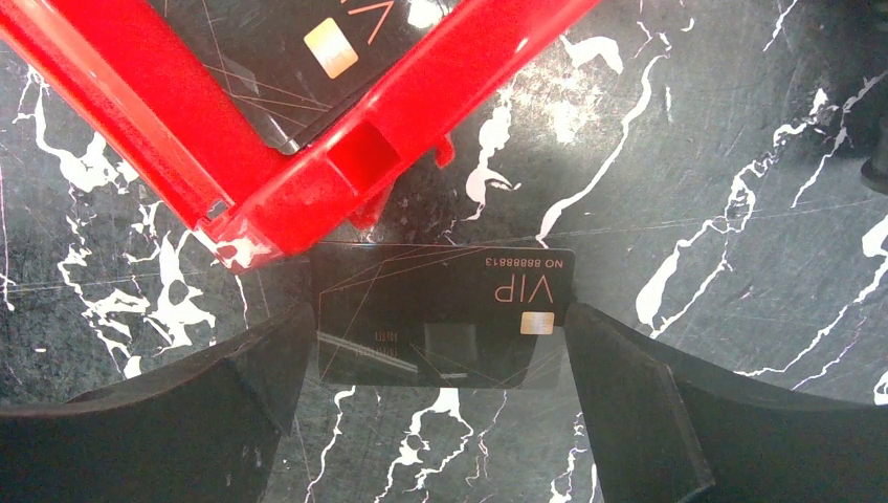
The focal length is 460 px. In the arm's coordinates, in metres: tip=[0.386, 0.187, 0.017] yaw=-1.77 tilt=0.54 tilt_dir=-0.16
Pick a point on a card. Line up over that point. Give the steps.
Card: at (442, 314)
Where the gripper would land: (439, 309)
Error right in the image ≈ 0.001 m
Error up in the image ≈ -0.002 m
Image right, in the arm's axes = (cos(yaw), sin(yaw)) = (cos(-1.77), sin(-1.77)) = (-0.198, -0.980)
Image up, in the arm's axes = (-sin(yaw), cos(yaw)) = (0.980, -0.198)
Move = error right × image right + error up × image up = 0.001 × (-0.198, -0.980) + (-0.002) × (0.980, -0.198) = (-0.002, -0.001) m
New position = tip + move = (0.386, 0.187) + (-0.002, -0.001) = (0.384, 0.186) m
Length of the move = √((-0.002)² + (-0.001)²) = 0.002 m
Lined up already (within 0.02 m)? 0.002 < 0.02, so yes
